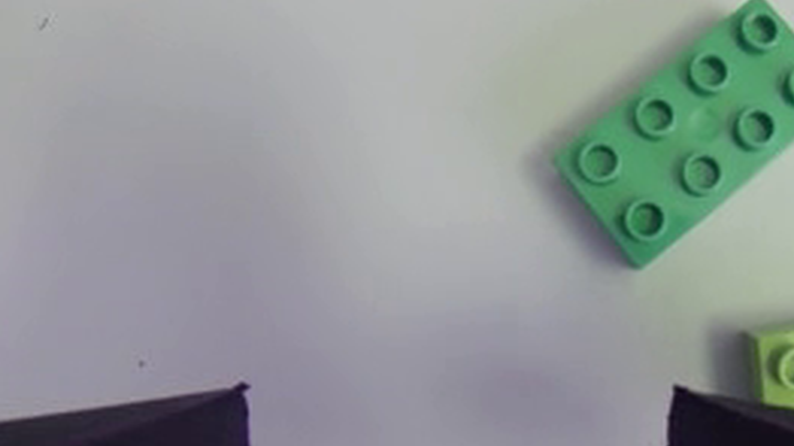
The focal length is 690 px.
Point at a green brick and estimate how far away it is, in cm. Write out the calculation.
Location: (725, 107)
Edges: (654, 77), (744, 184)
Size in the image = sqrt((744 - 654)^2 + (184 - 77)^2) = 140 px
Real size ≈ 3.0 cm
Depth = focal length * real size / size in the image = 690 * 3.0 / 140 = 14.8 cm
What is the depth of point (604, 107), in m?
0.166
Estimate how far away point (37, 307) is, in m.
0.204
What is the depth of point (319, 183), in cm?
18.2
